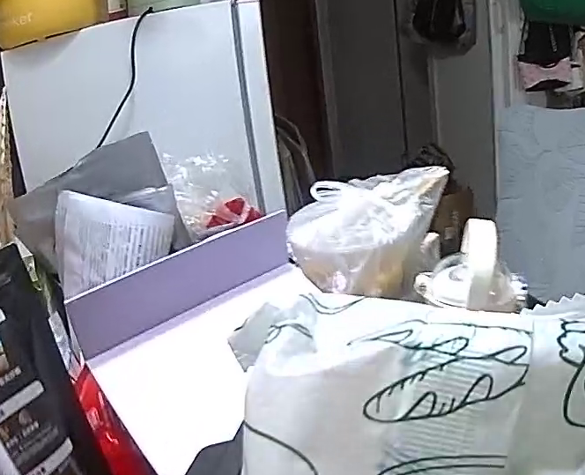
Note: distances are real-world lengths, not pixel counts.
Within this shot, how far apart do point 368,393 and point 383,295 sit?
0.48m

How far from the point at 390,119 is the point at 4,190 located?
297.4 cm

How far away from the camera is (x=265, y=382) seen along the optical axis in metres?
0.08

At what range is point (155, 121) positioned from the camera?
976 mm

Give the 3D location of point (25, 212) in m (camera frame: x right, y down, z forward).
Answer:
(-0.311, -0.030, 0.572)

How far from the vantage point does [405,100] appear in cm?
310.4

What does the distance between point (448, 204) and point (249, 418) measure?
2.41m

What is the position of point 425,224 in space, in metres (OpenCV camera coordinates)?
(0.138, -0.014, 0.552)

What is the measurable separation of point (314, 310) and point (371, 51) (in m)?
3.47

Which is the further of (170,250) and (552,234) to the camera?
(552,234)

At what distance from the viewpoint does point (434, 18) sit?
6.924 ft

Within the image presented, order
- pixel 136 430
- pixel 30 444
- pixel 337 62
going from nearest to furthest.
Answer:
1. pixel 30 444
2. pixel 136 430
3. pixel 337 62

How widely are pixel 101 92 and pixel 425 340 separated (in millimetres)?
966

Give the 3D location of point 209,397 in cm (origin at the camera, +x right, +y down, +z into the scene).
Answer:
(-6.8, 12.2, 40.8)

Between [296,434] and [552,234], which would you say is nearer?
[296,434]

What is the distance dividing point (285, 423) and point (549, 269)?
0.94 m

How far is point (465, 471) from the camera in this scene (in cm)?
7.3

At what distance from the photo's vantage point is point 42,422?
0.33 metres

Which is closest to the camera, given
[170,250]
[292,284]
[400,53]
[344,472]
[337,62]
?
[344,472]

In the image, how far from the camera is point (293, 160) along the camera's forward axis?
1236 millimetres

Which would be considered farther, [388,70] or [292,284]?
[388,70]

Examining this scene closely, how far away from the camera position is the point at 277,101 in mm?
3878

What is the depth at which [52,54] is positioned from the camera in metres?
0.88
